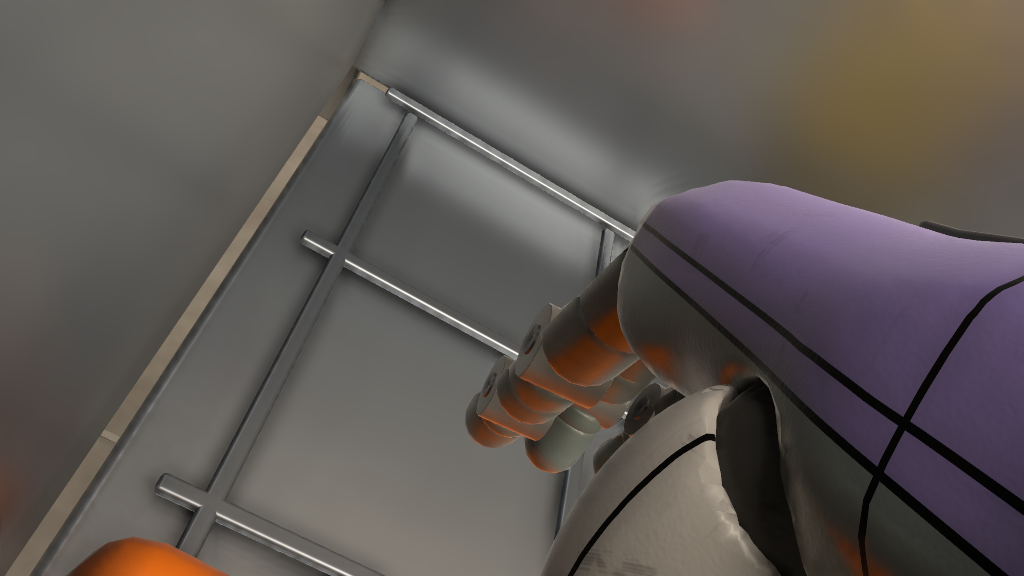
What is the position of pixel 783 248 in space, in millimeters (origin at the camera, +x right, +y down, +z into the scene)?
(29, -4, 99)

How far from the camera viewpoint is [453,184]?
0.540 meters

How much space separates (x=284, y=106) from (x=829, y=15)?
311mm

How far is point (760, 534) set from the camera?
85mm

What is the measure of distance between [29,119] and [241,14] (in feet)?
0.270

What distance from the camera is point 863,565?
2.72 inches

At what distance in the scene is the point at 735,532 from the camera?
8.5cm

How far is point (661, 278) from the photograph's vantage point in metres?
0.120

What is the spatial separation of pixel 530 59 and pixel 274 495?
0.983 feet

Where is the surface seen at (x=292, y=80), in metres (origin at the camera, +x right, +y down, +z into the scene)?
(-0.073, -0.069, 0.308)

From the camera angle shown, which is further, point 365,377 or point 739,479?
point 365,377

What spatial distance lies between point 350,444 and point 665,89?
0.925 ft

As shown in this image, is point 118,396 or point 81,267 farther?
point 118,396

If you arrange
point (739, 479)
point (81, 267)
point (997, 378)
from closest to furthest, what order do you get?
point (997, 378) < point (739, 479) < point (81, 267)

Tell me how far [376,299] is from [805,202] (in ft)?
1.142

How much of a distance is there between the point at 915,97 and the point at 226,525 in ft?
1.376

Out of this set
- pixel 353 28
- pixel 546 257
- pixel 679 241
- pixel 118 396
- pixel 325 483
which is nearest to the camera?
pixel 679 241

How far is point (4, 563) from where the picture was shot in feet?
0.879

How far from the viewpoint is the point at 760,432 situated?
0.087m

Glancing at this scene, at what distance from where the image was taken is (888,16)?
0.491 metres

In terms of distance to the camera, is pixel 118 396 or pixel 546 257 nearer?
pixel 118 396

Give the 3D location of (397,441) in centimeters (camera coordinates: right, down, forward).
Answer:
(-4.9, 6.6, 39.8)

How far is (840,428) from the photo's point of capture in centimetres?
7.4
